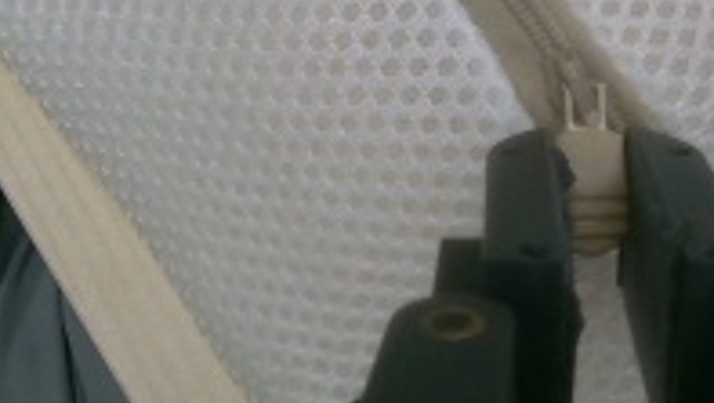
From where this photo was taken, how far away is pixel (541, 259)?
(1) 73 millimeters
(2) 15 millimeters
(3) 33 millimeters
1
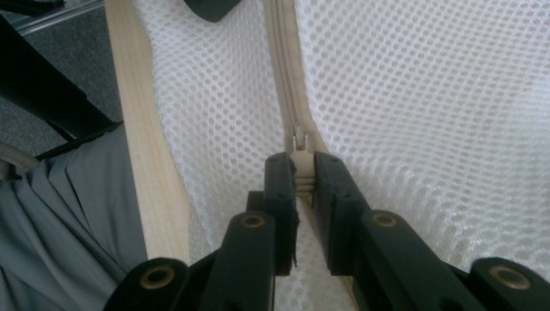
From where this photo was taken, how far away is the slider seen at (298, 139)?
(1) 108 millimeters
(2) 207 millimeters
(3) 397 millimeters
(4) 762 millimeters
1
